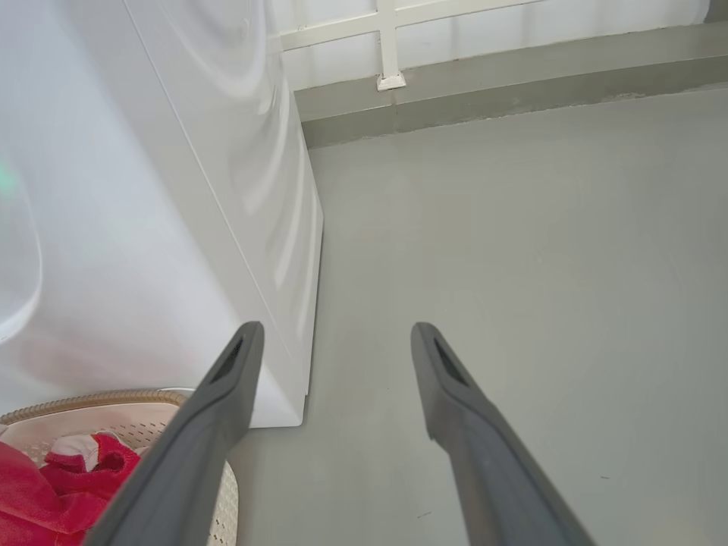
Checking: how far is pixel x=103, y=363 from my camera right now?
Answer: 32.2 centimetres
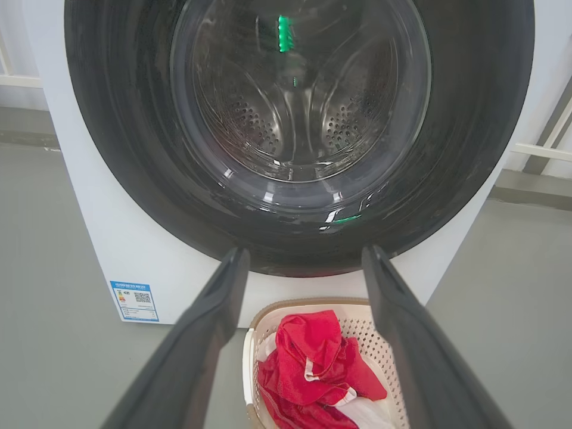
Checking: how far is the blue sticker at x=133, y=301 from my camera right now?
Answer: 56.0 centimetres
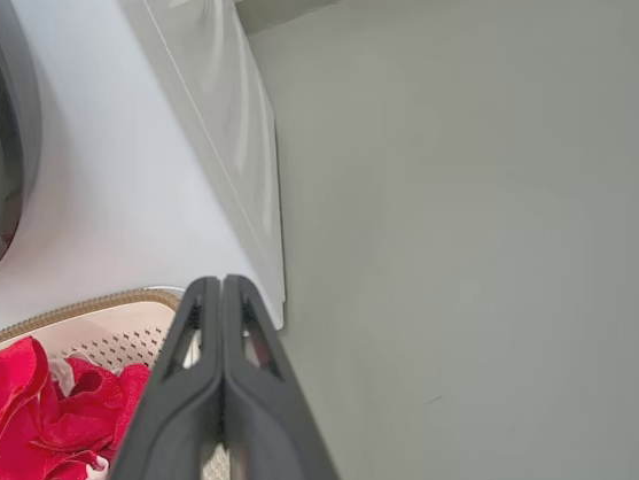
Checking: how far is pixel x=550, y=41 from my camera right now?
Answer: 84.6 centimetres
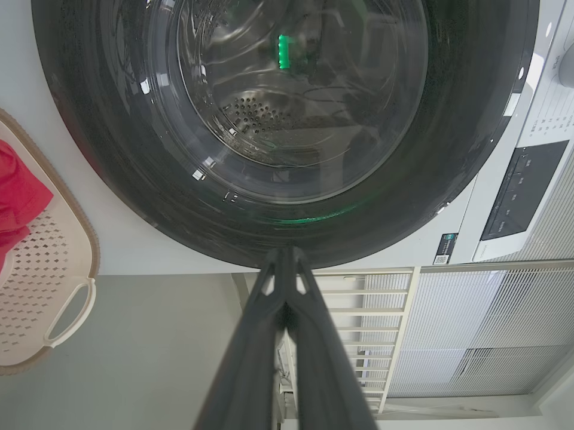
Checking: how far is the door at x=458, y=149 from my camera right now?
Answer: 32.3 centimetres
